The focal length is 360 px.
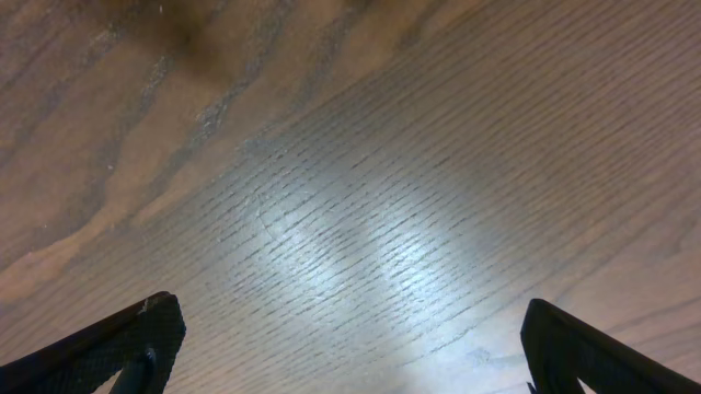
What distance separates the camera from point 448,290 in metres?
0.202

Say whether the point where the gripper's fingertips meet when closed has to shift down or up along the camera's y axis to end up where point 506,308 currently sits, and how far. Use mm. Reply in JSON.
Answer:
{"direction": "down", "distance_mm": 33}

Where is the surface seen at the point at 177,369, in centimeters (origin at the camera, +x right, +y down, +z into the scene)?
(-10.1, 10.4, 21.1)

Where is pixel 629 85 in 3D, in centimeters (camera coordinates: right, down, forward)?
(12.6, -4.9, 15.7)

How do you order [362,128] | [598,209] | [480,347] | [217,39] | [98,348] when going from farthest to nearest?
[480,347]
[598,209]
[362,128]
[217,39]
[98,348]

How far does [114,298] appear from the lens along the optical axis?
184 millimetres

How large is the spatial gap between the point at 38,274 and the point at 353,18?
192mm

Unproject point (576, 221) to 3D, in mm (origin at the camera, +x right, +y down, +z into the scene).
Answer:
(123, 14, 188)

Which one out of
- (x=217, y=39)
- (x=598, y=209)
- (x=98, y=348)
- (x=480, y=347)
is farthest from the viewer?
(x=480, y=347)

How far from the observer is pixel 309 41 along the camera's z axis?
5.45 inches

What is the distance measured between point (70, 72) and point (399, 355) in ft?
0.725

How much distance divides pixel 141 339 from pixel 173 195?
0.095 metres

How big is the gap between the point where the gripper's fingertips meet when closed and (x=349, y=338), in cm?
12.8

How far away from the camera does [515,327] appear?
22.1 centimetres

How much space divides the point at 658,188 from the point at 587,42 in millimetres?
94

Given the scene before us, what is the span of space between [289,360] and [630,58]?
23.3cm

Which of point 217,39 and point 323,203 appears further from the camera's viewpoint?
point 323,203

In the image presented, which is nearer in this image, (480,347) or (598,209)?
(598,209)

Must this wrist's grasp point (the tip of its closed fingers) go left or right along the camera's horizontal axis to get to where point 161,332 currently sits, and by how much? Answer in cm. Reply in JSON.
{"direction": "left", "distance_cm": 4.6}

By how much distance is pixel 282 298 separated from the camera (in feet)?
0.634

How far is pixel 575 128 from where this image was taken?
16.4 centimetres

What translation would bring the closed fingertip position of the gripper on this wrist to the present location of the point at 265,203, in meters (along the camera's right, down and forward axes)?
(-0.038, -0.031, 0.073)

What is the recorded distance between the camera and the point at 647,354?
0.805 feet

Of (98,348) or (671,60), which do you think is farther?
(671,60)

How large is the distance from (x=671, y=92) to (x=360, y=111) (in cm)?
14.3

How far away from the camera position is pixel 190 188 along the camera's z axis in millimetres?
161

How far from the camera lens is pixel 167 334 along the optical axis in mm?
90
